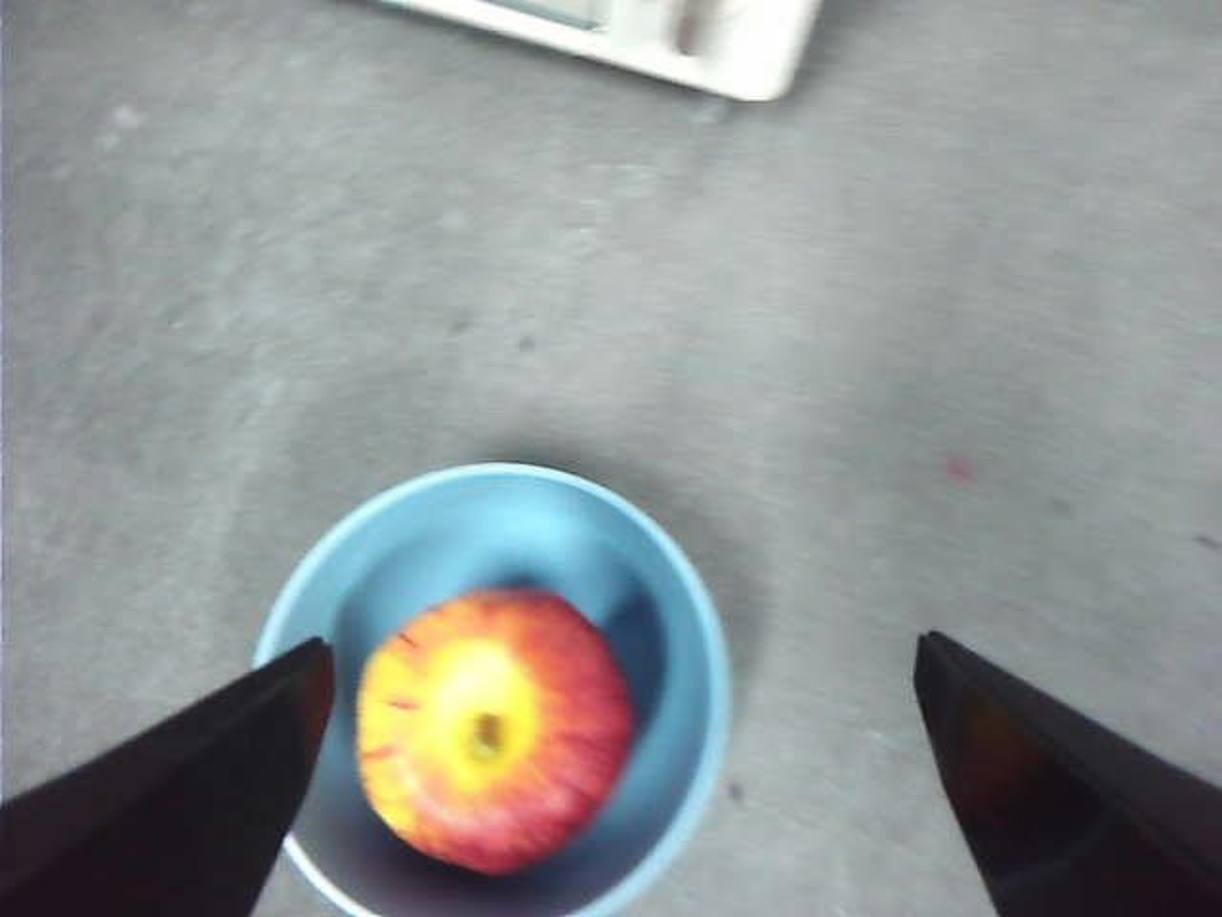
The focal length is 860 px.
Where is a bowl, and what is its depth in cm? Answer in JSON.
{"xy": [447, 533], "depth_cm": 26.2}
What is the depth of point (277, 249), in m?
0.31
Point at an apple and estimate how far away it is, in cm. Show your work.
Location: (493, 705)
Edge pixels: (365, 793), (618, 666)
Size in pixels = √((618 - 365)² + (793 - 666)²) = 283 px
Physical size ≈ 6.8 cm
Distance from the camera = focal length · physical size / size in pixels = 860 · 6.8 / 283 = 20.7 cm
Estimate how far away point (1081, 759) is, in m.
0.09
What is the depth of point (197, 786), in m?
0.09
